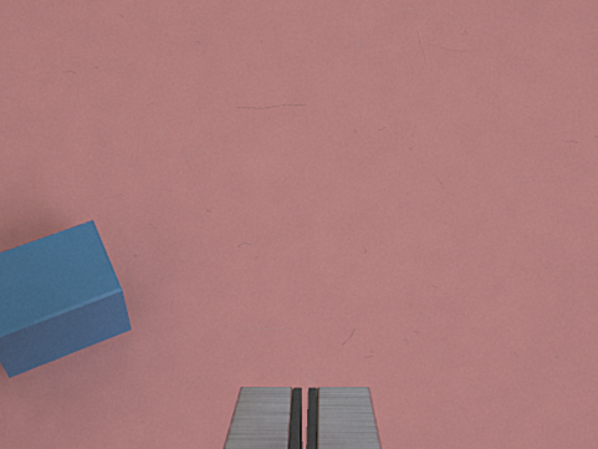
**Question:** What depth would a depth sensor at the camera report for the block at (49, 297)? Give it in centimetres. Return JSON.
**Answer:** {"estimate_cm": 20.2}

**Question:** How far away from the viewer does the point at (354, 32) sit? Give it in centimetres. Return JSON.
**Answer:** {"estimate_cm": 27.9}

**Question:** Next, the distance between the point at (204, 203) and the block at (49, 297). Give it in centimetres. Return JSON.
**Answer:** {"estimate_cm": 5.6}

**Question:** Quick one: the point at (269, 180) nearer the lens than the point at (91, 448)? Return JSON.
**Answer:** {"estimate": false}

